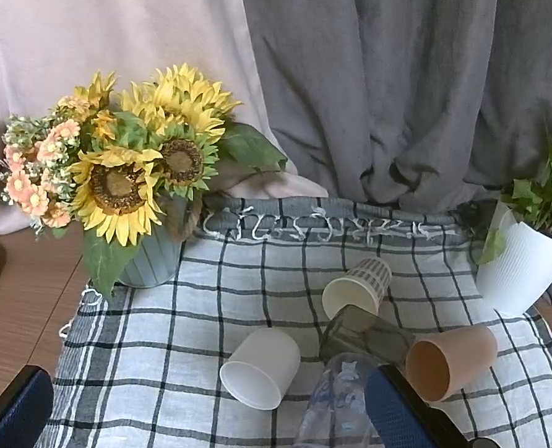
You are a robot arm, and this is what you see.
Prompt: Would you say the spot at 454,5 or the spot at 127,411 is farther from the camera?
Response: The spot at 454,5

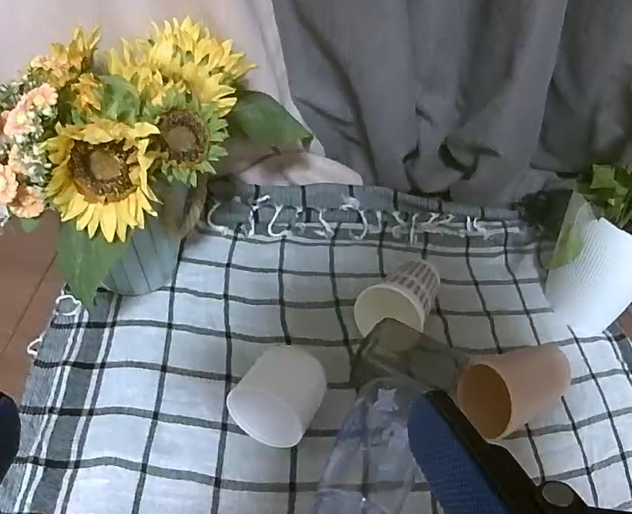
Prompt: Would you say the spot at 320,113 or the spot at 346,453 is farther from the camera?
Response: The spot at 320,113

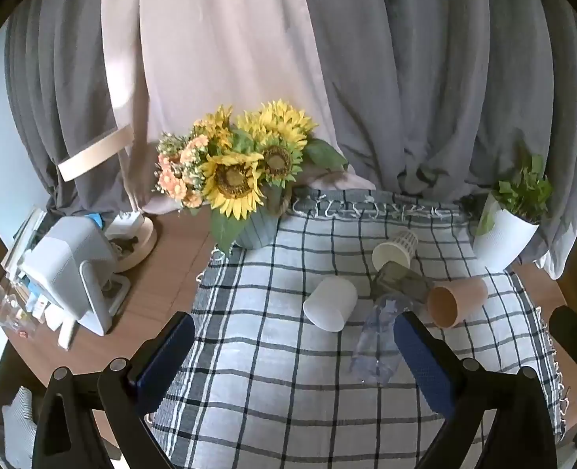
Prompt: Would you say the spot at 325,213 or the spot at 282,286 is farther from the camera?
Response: The spot at 325,213

